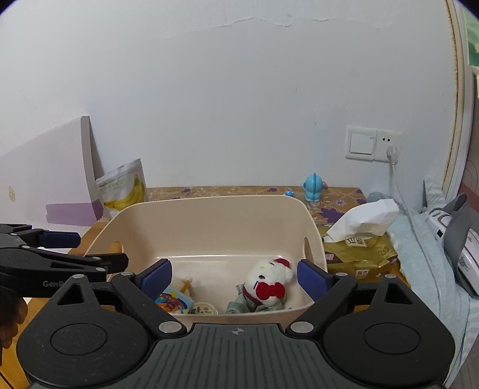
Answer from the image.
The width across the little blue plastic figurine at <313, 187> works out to 5.2 cm.
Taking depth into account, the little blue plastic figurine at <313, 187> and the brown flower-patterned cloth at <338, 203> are 8.0 cm apart.
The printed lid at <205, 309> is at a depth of 27.0 cm.
